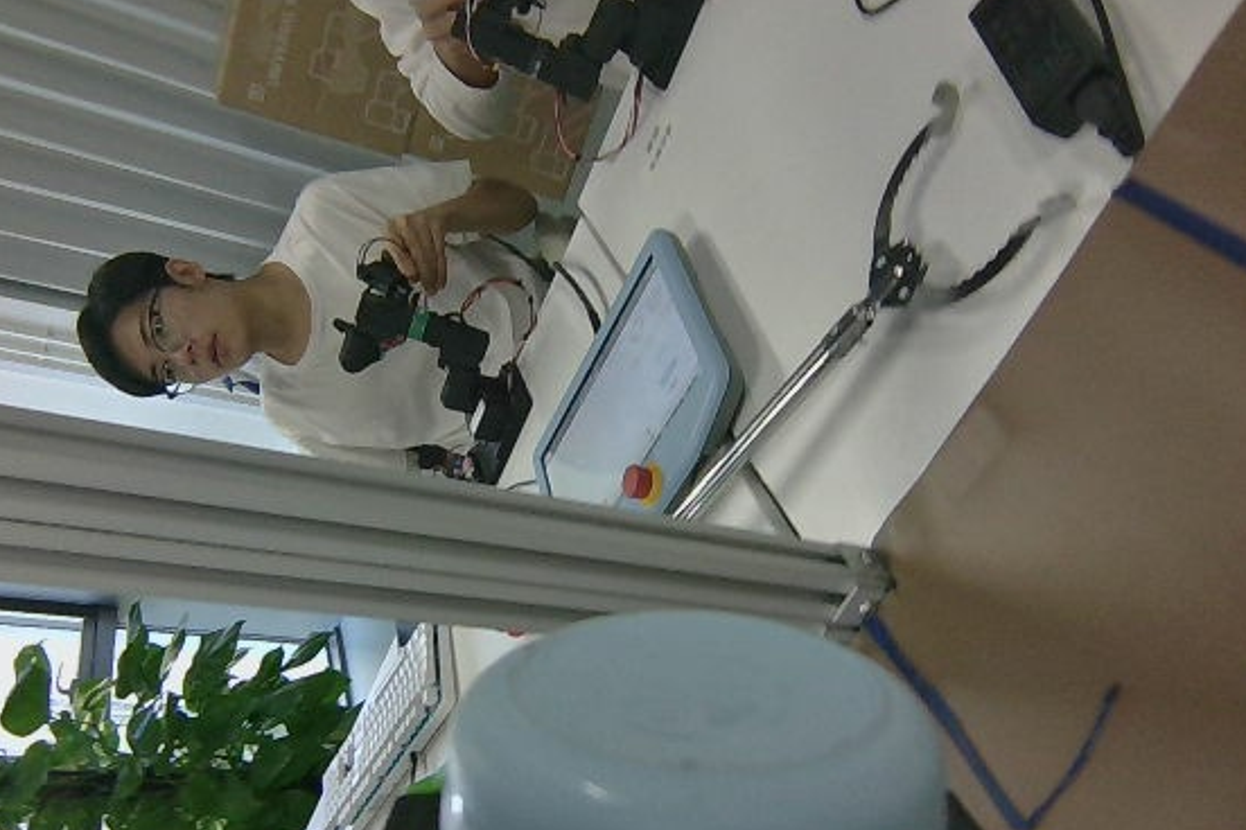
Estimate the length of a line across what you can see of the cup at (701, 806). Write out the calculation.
Actual size ~ 5.6 cm
Edges: (443, 806), (946, 806)
Size in pixels = 946 - 443 = 503 px
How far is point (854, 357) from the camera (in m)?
0.74
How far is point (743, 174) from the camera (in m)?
0.92
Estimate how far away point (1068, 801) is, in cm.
44.0
